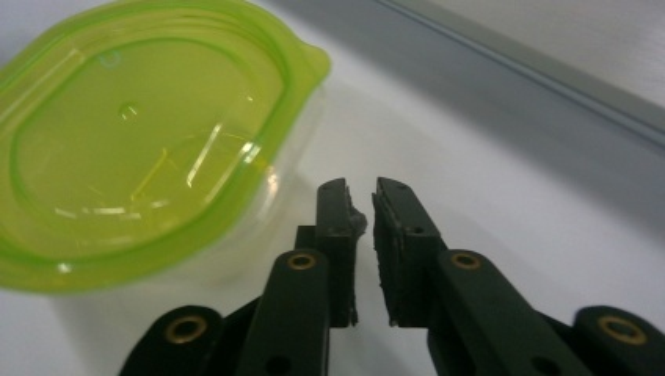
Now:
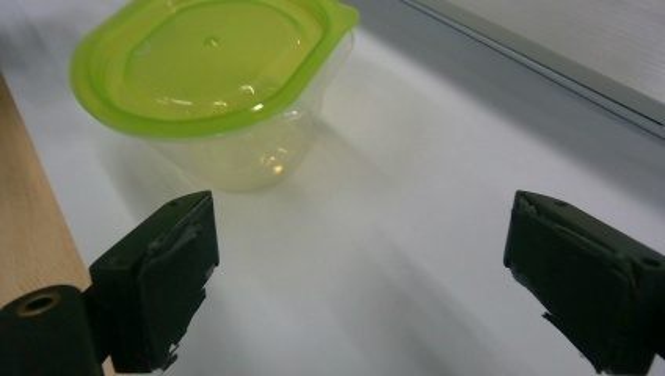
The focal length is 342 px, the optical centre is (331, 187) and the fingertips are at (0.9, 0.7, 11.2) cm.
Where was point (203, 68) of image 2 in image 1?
[125, 149]
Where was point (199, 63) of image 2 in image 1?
[120, 142]
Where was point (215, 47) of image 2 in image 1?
[136, 117]
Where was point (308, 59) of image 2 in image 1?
[267, 128]
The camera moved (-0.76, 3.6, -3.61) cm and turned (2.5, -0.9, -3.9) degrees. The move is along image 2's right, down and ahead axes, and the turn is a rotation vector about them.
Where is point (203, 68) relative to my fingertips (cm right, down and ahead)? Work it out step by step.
In image 1: (125, 149)
Lens distortion: small
Without the rotation = (125, 149) rotated by (-2.5, 0.9, 3.9) degrees = (136, 151)
Parallax in y = 151 − 68 = 83 px
Pixels from centre = 151 − 187 = -36 px
Depth = (focal length × move down − pixels from centre × move ahead) ÷ parallax = (342 × 3.6 − (-36) × (-3.61)) ÷ 83 = (1231.2 − 129.96) ÷ 83 = 1101.24 ÷ 83 = 13.3 cm
Right of the camera = (x − centre x) × depth ÷ focal length = (203 − 331) × 13.3 ÷ 342 = -5.0 cm
Down from the camera = (y − centre y) × depth ÷ focal length = (68 − 187) × 13.3 ÷ 342 = -4.6 cm
Offset = (right, down, depth) − fingertips = (-5.0, -4.6, 13.3) − (0.9, 0.7, 11.2) = (-5.9, -5.3, 2.1) cm
Between the fingers? no
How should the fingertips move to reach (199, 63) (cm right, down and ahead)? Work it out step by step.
In image 1: (120, 142)
Lens distortion: small
Without the rotation = (120, 142) rotated by (-2.5, 0.9, 3.9) degrees = (131, 144)
Parallax in y = 144 − 63 = 81 px
Pixels from centre = 144 − 187 = -43 px
Depth = (focal length × move down − pixels from centre × move ahead) ÷ parallax = (342 × 3.6 − (-43) × (-3.61)) ÷ 81 = (1231.2 − 155.23) ÷ 81 = 1075.97 ÷ 81 = 13.3 cm
Right of the camera = (x − centre x) × depth ÷ focal length = (199 − 331) × 13.3 ÷ 342 = -5.1 cm
Down from the camera = (y − centre y) × depth ÷ focal length = (63 − 187) × 13.3 ÷ 342 = -4.8 cm
Offset = (right, down, depth) − fingertips = (-5.1, -4.8, 13.3) − (0.9, 0.7, 11.2) = (-6.0, -5.5, 2.1) cm
Between the fingers? no
